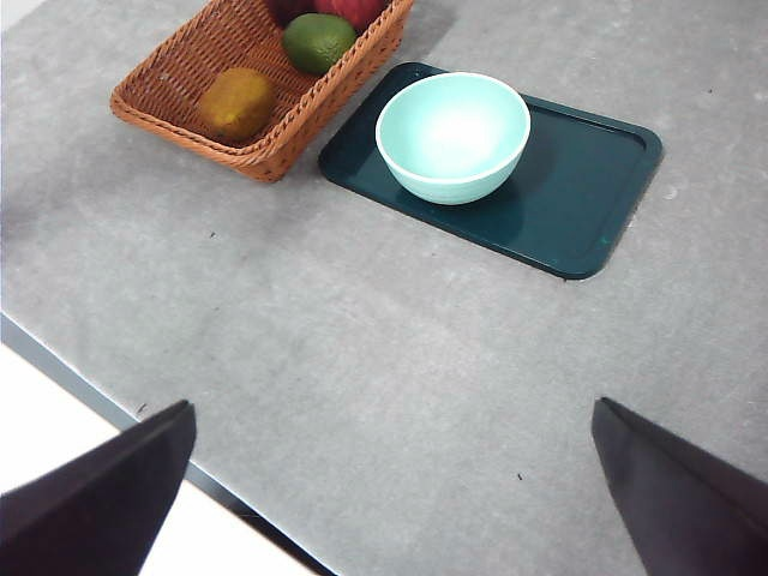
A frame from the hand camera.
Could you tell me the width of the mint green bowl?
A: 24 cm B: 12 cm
B
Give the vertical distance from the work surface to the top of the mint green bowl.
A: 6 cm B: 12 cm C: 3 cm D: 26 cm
A
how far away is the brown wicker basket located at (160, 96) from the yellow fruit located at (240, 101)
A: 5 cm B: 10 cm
B
